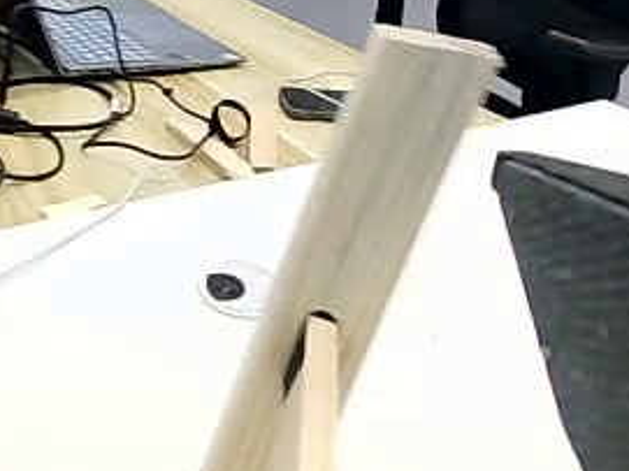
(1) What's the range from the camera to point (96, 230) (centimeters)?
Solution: Looks like 49.7 cm.
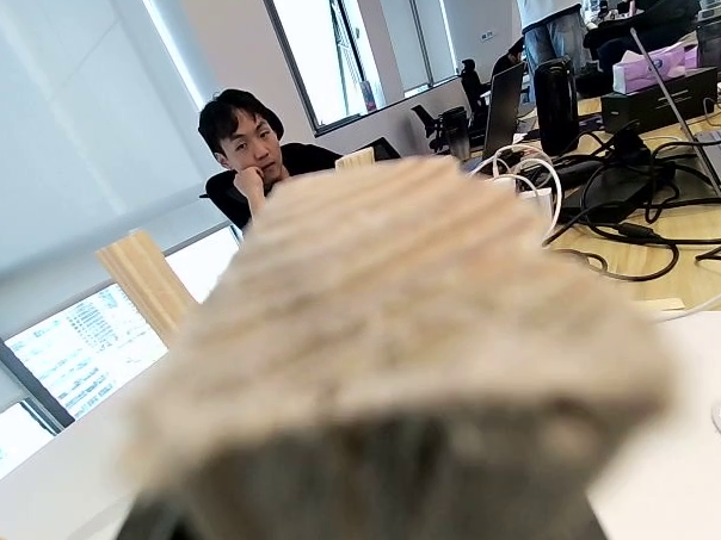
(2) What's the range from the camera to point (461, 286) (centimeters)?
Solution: Looks like 5.4 cm.
